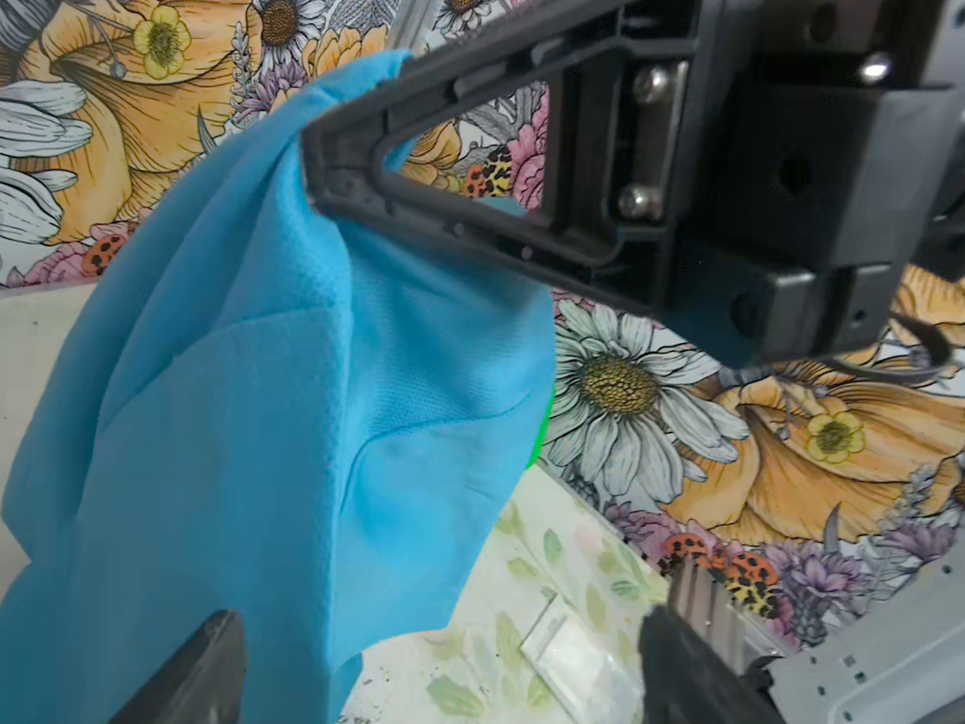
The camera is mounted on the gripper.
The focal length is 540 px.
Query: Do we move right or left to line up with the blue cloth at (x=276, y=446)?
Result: Confirmed: left.
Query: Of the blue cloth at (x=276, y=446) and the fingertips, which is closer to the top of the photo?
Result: The blue cloth at (x=276, y=446) is closer to the top edge than the fingertips.
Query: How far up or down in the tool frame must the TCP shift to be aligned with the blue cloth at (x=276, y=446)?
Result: The gripper should go 2.1 cm up.
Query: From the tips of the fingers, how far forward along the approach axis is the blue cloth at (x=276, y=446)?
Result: Around 2.5 cm forward.
